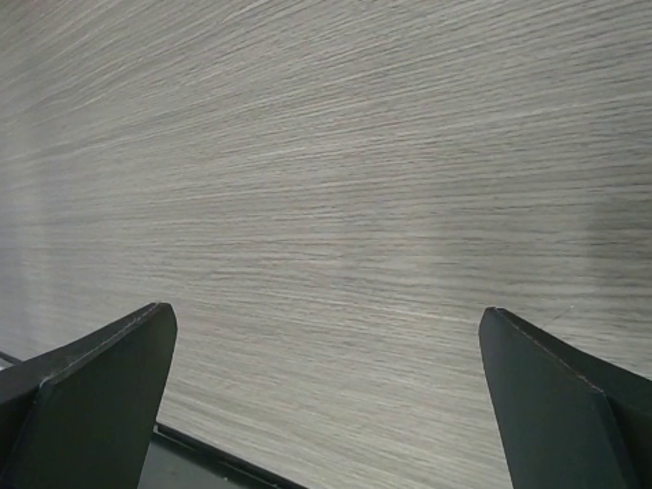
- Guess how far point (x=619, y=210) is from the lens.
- 19 centimeters
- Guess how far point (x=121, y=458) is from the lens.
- 11 centimeters
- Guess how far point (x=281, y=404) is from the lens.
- 32 centimeters
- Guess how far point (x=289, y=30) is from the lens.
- 28 centimeters
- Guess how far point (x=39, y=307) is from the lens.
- 57 centimeters
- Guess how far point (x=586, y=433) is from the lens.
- 9 centimeters
